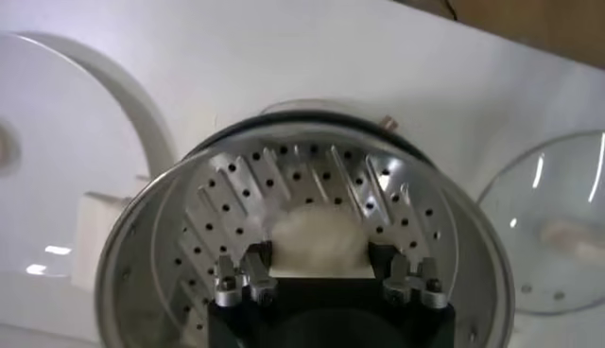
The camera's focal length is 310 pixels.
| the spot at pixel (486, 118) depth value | 38.7 centimeters |
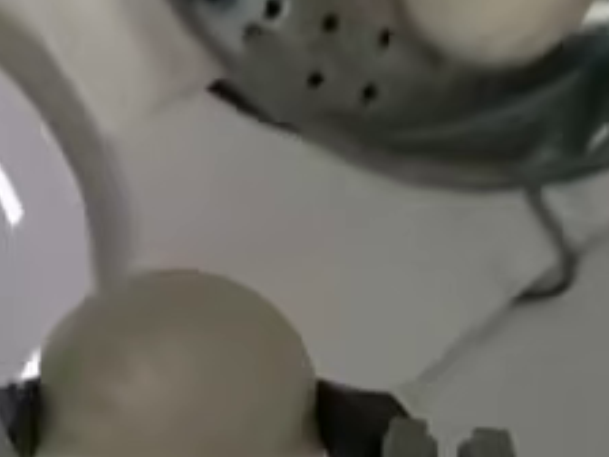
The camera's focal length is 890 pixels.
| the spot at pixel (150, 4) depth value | 26.8 centimeters |
